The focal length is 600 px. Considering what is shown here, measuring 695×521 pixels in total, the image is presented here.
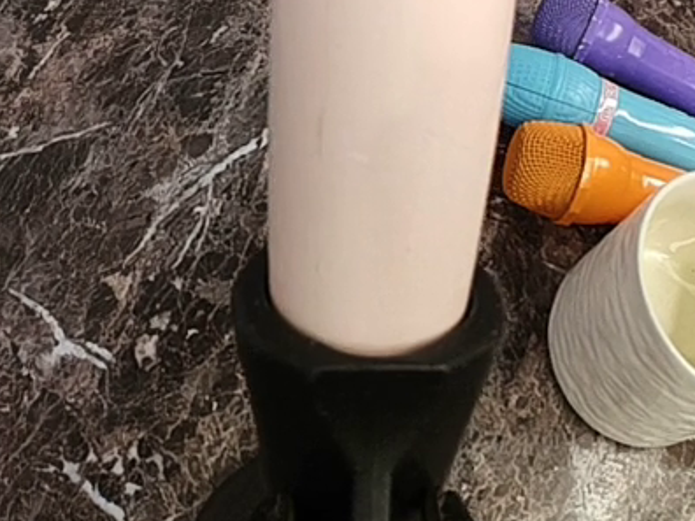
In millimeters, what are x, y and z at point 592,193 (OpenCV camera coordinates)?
(109, -28, 253)

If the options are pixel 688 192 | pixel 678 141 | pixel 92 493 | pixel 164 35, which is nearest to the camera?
pixel 688 192

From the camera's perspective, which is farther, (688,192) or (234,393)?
(234,393)

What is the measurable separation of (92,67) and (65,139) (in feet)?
0.17

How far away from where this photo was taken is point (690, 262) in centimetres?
26.2

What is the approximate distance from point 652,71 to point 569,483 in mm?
218

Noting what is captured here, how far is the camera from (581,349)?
0.746ft

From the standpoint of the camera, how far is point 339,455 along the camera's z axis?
83 mm

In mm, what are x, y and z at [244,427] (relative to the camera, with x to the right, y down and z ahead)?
(-44, 72, 251)

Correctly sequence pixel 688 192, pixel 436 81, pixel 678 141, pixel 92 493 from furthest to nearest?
pixel 678 141 → pixel 92 493 → pixel 688 192 → pixel 436 81

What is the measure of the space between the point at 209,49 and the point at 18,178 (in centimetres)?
13.3

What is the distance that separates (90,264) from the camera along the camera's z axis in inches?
10.97

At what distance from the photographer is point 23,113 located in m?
0.31

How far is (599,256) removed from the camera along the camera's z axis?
0.23 m

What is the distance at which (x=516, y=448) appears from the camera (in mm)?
247

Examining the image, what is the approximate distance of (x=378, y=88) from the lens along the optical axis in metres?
0.06

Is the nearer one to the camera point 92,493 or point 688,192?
point 688,192

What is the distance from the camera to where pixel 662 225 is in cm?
23.9

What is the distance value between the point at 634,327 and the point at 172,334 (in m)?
0.19

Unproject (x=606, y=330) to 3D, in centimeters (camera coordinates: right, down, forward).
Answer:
(9.5, 2.7, 20.8)

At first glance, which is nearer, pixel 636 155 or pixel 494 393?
pixel 494 393

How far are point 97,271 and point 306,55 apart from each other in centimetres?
24.3
